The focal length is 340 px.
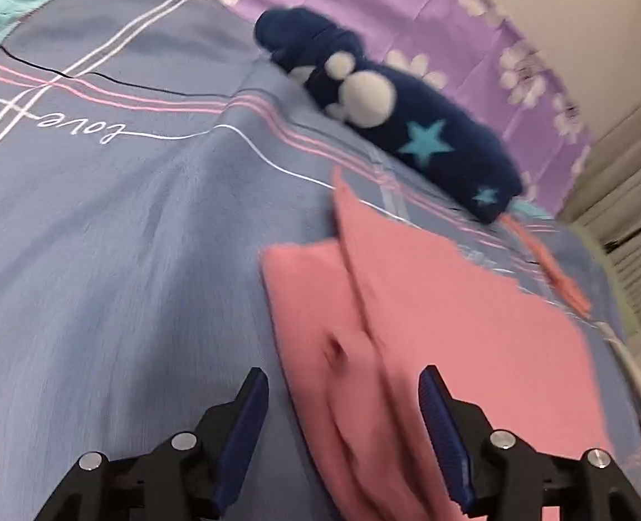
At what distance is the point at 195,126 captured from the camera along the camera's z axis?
199 mm

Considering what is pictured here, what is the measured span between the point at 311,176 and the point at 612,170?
174.0 cm

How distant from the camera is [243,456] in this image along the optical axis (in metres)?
0.081

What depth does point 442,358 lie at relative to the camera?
171mm

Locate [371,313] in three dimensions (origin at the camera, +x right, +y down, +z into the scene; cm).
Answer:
(2.2, 2.3, 14.8)

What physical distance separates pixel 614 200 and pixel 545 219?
0.771 m

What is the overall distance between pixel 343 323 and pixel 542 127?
127.1 cm

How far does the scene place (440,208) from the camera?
1.063 ft

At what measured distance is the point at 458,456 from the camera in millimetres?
69

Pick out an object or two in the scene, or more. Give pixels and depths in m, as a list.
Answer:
- pink garment (461, 315): 0.215 m
- blue bedspread (71, 258): 0.111 m

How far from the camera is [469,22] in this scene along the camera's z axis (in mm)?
763

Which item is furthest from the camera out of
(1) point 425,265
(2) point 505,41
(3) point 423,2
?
(2) point 505,41

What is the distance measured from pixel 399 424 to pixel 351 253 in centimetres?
8.5

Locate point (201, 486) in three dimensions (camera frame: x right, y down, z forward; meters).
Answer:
(-0.028, 0.049, 0.061)

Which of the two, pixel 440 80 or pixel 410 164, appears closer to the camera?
pixel 410 164

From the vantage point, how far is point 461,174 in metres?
0.347

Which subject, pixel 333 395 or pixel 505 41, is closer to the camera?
pixel 333 395

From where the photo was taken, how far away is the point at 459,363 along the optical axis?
178mm
